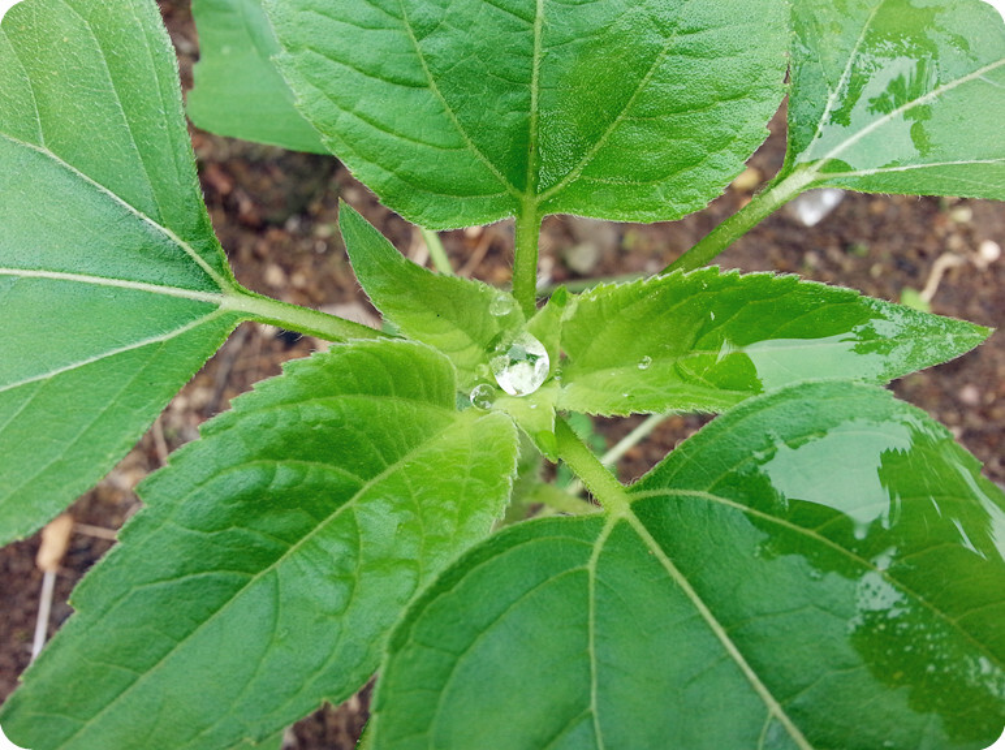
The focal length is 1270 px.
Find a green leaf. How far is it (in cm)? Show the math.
Position in the image: (738, 343)
Endpoints: (566, 350), (988, 331)
Size in pixels = sqrt((988 - 566)^2 + (350 - 331)^2) = 422 px
Actual size: about 4.9 cm
Depth = focal length * actual size / size in pixels = 1270 * 4.9 / 422 = 14.7 cm
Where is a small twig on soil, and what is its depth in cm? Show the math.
Position in the image: (48, 572)
Endpoints: (33, 660), (63, 513)
Size in pixels = sqrt((63 - 33)^2 + (660 - 513)^2) = 150 px
Actual size: about 2.8 cm
Depth = focal length * actual size / size in pixels = 1270 * 2.8 / 150 = 23.7 cm
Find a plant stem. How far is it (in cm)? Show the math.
Position in the image: (296, 317)
Endpoints: (224, 298), (380, 335)
Size in pixels = sqrt((380 - 224)^2 + (335 - 298)^2) = 160 px
Actual size: about 2.0 cm
Depth = focal length * actual size / size in pixels = 1270 * 2.0 / 160 = 15.9 cm
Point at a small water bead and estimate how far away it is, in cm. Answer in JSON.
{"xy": [521, 365], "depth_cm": 15.6}
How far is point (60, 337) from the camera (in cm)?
14.7
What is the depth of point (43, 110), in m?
0.151
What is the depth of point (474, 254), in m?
0.266
